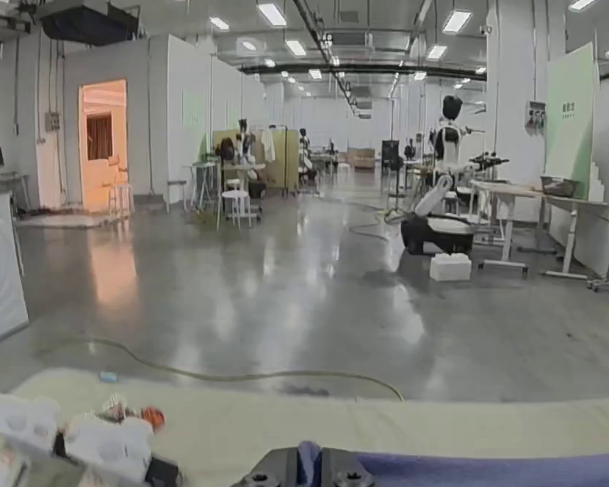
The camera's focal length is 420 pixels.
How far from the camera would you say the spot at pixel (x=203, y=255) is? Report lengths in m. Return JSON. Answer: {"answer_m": 3.91}
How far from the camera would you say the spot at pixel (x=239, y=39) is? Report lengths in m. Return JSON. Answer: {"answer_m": 6.90}
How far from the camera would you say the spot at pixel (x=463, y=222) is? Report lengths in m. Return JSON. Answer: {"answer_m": 3.75}
